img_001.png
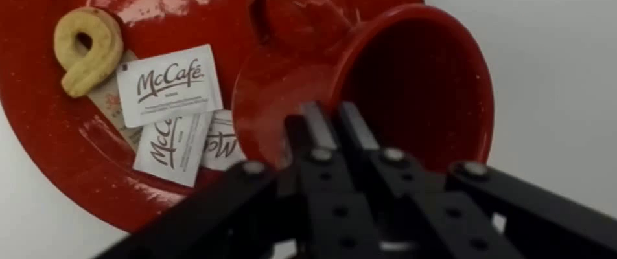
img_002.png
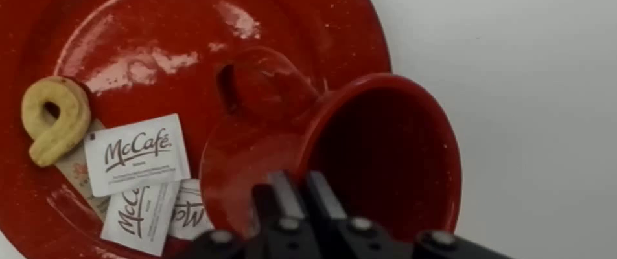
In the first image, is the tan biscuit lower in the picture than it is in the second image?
no
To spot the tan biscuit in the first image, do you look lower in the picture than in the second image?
no
